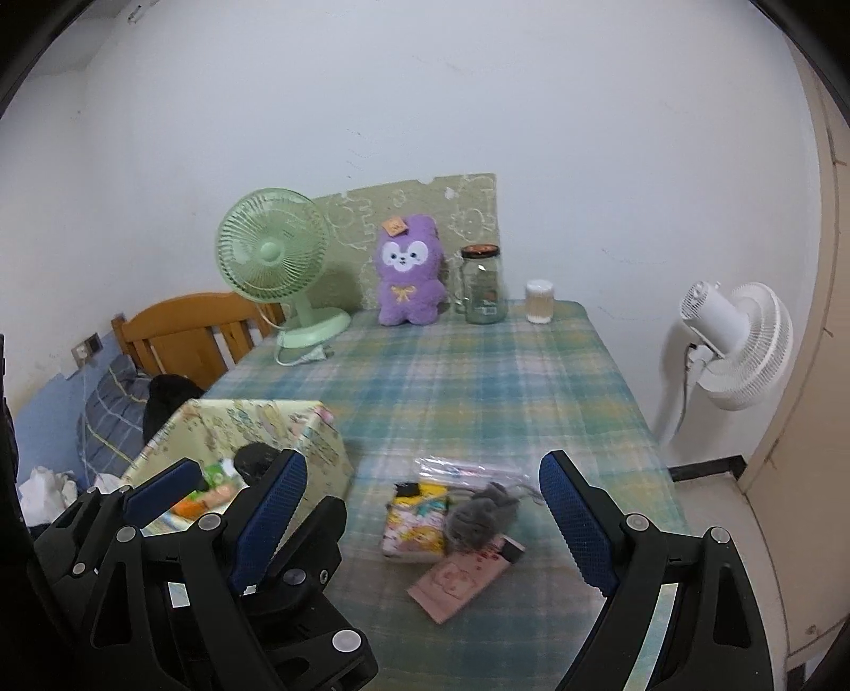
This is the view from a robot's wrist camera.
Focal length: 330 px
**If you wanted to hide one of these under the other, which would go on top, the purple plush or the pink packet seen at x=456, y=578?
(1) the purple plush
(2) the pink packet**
1

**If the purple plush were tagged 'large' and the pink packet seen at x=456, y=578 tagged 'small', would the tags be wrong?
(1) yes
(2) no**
2

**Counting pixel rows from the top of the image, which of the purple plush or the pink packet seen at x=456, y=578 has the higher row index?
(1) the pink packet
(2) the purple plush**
1

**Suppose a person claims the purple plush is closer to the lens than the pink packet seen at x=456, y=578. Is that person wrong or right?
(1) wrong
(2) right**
1

